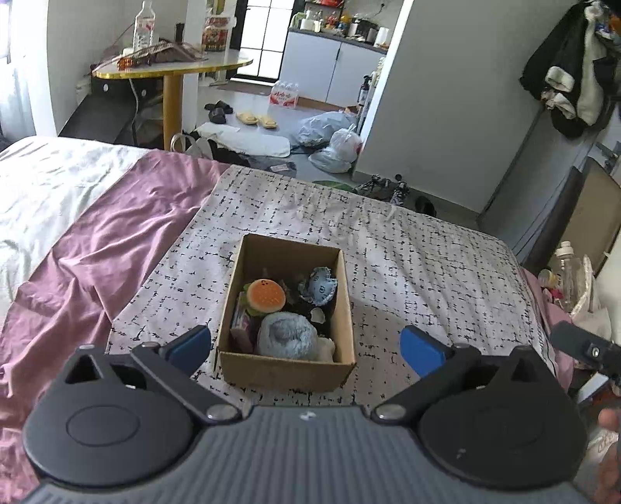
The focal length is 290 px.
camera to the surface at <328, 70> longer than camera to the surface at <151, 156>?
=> Yes.
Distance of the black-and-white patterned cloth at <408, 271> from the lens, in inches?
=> 22.5 inches.
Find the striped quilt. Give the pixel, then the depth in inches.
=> No striped quilt in view.
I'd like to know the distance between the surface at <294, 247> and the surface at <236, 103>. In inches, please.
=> 92.6 inches.
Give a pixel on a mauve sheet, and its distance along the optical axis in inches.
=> <97, 252>, 17.1 inches
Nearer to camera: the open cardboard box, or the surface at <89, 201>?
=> The open cardboard box.
